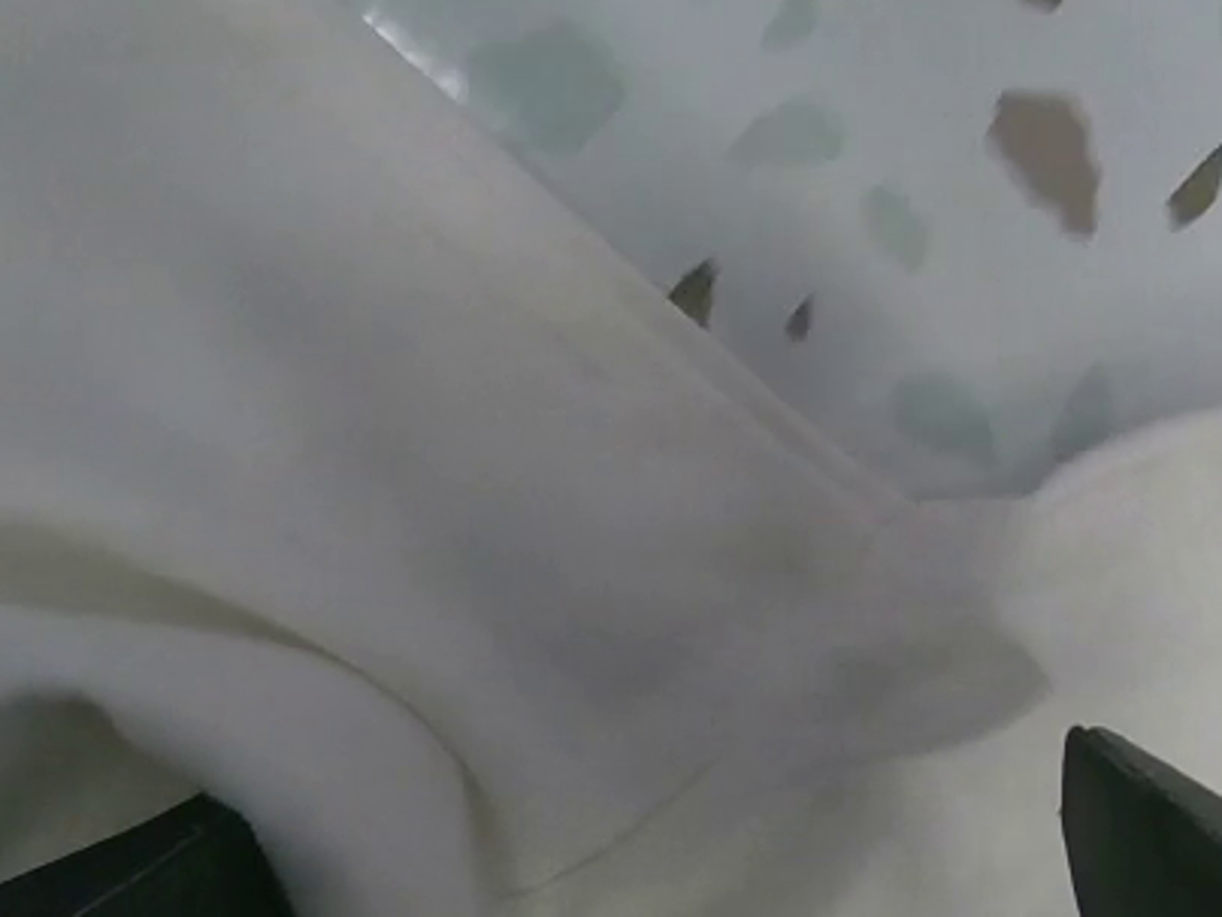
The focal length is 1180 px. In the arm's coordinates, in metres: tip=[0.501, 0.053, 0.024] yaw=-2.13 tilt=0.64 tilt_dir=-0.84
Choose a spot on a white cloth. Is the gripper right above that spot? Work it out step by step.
White cloth: pixel (231, 425)
Spot straight below the gripper: (704, 729)
Gap right in the image ≈ -0.055 m
Gap up in the image ≈ 0.041 m
Image right, in the arm's axes = (cos(yaw), sin(yaw)) = (cos(-2.13), sin(-2.13)) = (-0.531, -0.848)
Image up, in the arm's axes = (-sin(yaw), cos(yaw)) = (0.848, -0.531)
Move = gap right * image right + gap up * image up = -0.055 * (-0.531, -0.848) + 0.041 * (0.848, -0.531) = (0.064, 0.025) m
Goal = tip + move = (0.501, 0.053) + (0.064, 0.025) = (0.565, 0.078) m
Length of the move = sqrt(0.064^2 + 0.025^2) = 0.069 m
Lined up (within 0.02 m)? 0.069 >= 0.02, so no
